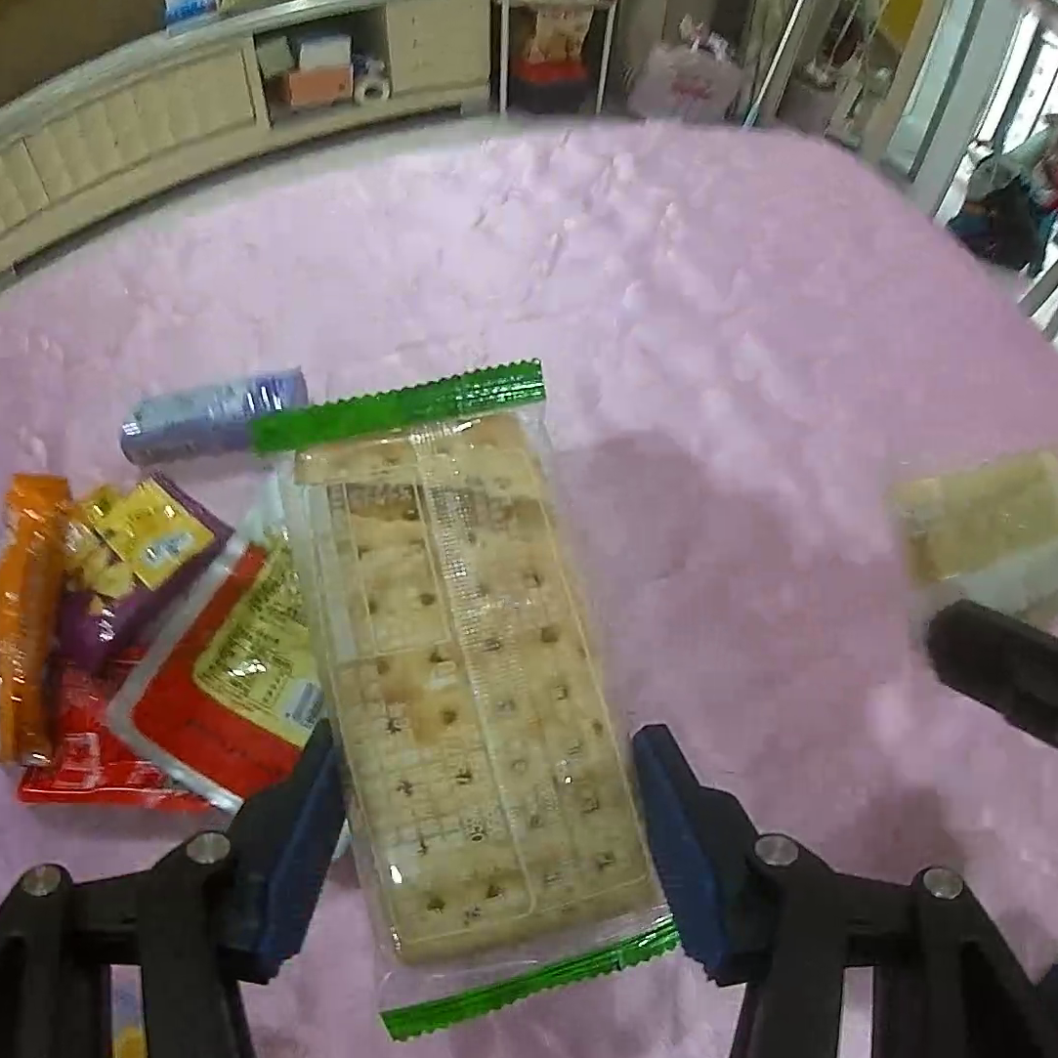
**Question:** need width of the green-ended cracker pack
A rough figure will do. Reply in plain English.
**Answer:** Approximately 5 cm.

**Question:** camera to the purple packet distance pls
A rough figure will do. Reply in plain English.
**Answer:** Depth: 20 cm.

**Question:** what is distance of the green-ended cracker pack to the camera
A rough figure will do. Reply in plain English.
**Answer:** It's 10 cm away.

